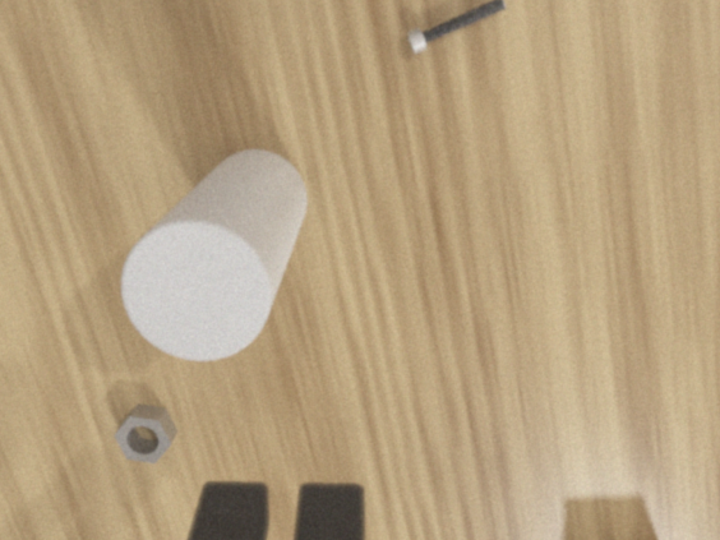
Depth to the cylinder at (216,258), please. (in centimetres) ~14.2 centimetres
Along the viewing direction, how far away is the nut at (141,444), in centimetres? ~24.2 centimetres
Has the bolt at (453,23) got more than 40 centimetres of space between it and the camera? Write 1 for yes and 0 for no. 0
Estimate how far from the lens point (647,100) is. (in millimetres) ~206 millimetres
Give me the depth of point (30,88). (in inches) ~8.2 inches
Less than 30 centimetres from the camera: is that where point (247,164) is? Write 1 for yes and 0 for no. 1
